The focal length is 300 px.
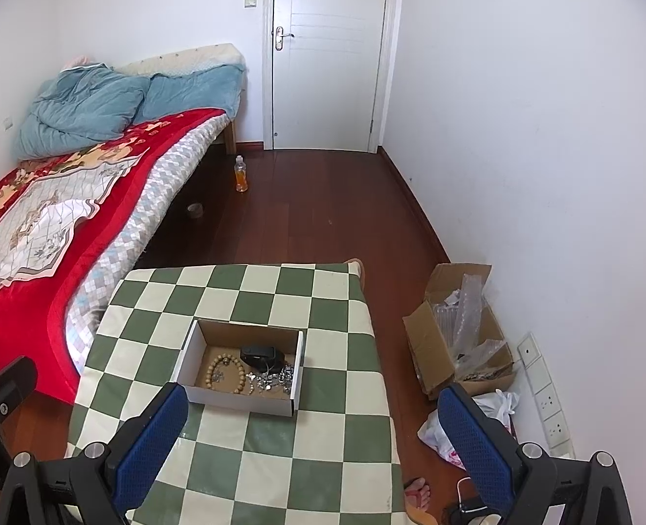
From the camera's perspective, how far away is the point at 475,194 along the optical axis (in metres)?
1.082

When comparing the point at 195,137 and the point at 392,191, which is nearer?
the point at 195,137

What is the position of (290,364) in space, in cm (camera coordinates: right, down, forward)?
(-5.4, 16.9, 47.7)

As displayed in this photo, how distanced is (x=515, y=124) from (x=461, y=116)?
0.389 meters

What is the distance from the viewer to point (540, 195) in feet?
2.316

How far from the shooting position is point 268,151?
2.317 meters

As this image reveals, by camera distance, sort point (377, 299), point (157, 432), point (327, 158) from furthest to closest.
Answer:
point (327, 158)
point (377, 299)
point (157, 432)

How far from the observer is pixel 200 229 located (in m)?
1.483

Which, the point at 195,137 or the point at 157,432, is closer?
the point at 157,432

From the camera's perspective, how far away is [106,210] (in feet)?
2.462

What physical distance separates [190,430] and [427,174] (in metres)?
1.589

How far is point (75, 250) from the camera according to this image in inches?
23.40

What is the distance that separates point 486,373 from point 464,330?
7.93 inches

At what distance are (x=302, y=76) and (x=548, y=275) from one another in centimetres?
205.2

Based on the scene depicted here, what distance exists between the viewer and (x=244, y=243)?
4.650 ft

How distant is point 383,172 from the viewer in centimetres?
214.2

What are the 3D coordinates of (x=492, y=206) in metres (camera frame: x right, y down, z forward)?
(0.617, -0.221, 0.965)

